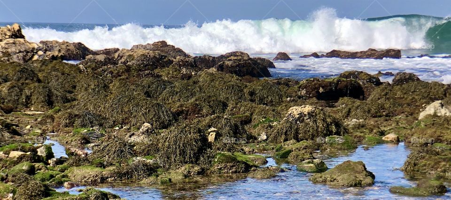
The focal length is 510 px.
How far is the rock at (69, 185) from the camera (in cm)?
968.0
